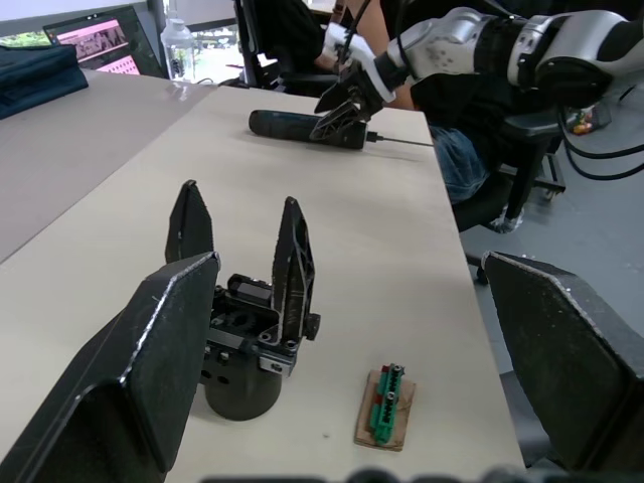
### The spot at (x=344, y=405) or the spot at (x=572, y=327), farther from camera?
the spot at (x=344, y=405)

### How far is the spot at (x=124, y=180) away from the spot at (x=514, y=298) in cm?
44.8 centimetres

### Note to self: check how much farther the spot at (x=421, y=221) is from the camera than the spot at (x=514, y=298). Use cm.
33.5 centimetres

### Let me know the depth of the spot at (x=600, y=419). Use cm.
6.3 centimetres

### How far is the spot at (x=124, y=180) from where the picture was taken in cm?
44.3 centimetres

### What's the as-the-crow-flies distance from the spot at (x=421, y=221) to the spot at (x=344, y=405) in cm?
23.2 centimetres

